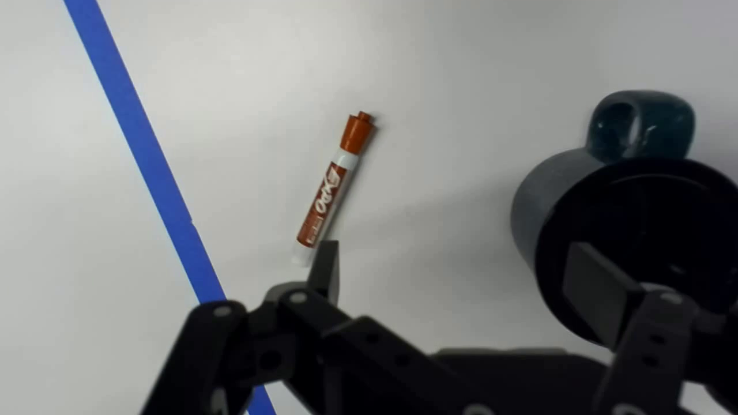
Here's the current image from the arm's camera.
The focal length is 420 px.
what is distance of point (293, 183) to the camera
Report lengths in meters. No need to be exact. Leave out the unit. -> 0.31
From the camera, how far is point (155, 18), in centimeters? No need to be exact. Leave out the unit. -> 29
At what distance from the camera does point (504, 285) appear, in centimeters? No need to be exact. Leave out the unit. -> 32
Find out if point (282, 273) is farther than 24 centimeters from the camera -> Yes
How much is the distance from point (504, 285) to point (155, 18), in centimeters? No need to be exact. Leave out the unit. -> 31
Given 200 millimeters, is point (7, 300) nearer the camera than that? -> No
